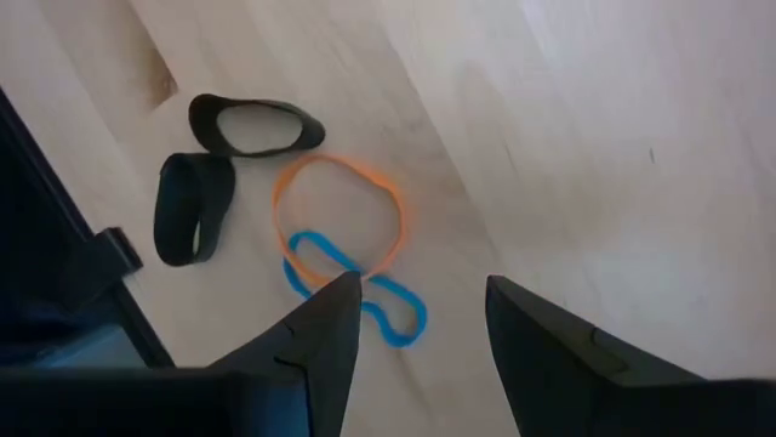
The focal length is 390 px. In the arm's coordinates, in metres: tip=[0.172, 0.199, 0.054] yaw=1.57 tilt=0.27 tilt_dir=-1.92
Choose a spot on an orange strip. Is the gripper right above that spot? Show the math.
Orange strip: pixel (311, 158)
Where the gripper would land: (453, 228)
Offset right in the picture ≈ -0.063 m
Offset up in the picture ≈ 0.028 m
Picture right, in the arm's axes = (cos(yaw), sin(yaw)) = (cos(1.57), sin(1.57)) = (0.001, 1.000)
Picture up, in the arm's axes = (-sin(yaw), cos(yaw)) = (-1.000, 0.001)
Move = offset right · picture right + offset up · picture up = -0.063 · (0.001, 1.000) + 0.028 · (-1.000, 0.001) = (-0.028, -0.063) m
Target = tip + move = (0.172, 0.199) + (-0.028, -0.063) = (0.144, 0.136) m
Distance to move = √((-0.028)² + (-0.063)²) = 0.069 m
Lined up (within 0.02 m)? 0.069 ≥ 0.02, so no
